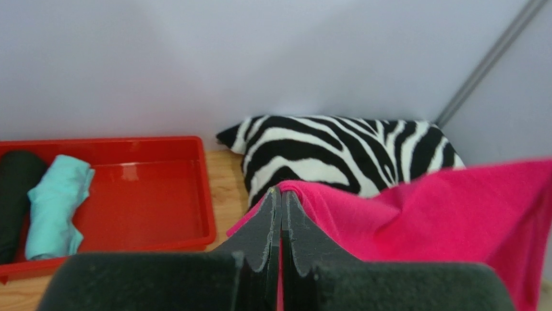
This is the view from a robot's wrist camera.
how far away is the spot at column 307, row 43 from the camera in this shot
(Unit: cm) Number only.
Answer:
68.2
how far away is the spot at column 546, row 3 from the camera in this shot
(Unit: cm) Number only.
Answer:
71.1
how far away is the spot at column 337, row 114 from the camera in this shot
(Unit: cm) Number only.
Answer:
87.5
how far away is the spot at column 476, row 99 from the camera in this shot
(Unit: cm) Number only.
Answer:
88.9
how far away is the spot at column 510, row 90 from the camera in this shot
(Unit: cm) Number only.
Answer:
79.5
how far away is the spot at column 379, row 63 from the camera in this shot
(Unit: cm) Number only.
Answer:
77.2
